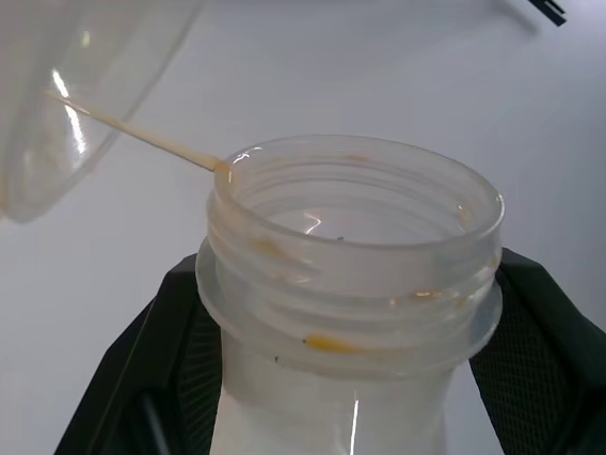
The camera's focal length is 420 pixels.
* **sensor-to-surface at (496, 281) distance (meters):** 0.077
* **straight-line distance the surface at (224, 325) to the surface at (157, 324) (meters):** 0.010
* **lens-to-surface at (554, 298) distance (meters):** 0.070
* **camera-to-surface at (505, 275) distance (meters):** 0.075
